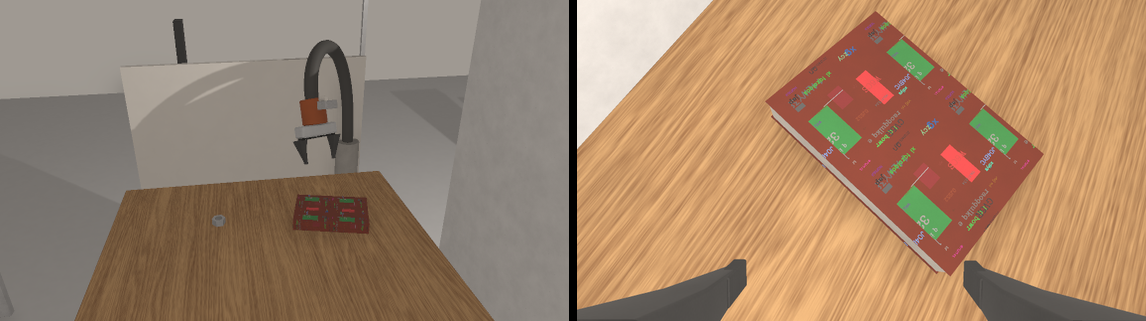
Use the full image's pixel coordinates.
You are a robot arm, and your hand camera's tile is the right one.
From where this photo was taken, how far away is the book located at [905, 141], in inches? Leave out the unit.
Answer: 10.5
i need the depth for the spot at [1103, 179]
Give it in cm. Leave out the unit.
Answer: 31.3
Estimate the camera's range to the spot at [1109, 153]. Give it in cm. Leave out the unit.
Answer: 32.3
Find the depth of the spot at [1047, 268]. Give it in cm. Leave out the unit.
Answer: 28.1
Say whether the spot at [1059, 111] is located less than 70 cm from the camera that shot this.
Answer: Yes
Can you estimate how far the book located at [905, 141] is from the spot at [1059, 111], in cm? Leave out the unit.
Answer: 18.3
